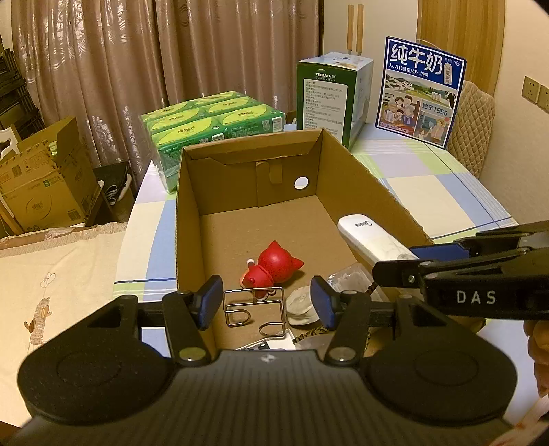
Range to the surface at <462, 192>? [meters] 0.456
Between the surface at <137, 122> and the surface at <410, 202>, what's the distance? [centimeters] 147.7
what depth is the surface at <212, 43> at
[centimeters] 114.0
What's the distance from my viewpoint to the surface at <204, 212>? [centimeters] 40.8
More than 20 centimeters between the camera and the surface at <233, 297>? yep
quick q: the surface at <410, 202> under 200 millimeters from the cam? nope
